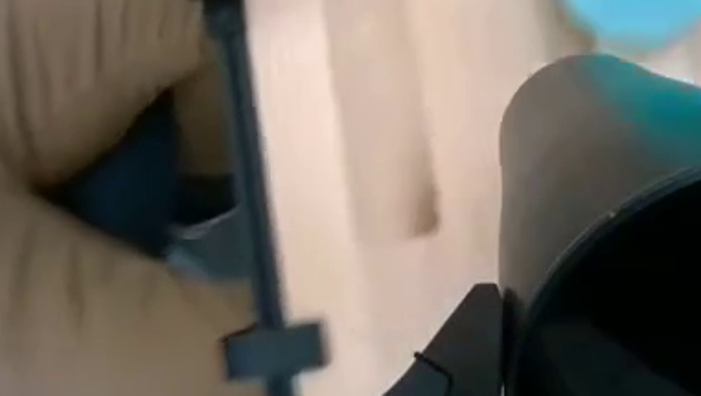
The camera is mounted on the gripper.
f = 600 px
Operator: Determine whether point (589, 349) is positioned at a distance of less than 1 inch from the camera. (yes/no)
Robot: no
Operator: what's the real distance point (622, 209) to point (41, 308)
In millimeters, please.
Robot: around 614 millimeters
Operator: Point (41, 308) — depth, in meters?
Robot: around 0.591 meters
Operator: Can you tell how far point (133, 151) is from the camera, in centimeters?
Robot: around 70.6 centimeters
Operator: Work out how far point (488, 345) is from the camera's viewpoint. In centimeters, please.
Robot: around 7.5 centimeters
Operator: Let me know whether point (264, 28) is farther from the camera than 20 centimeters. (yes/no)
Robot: yes
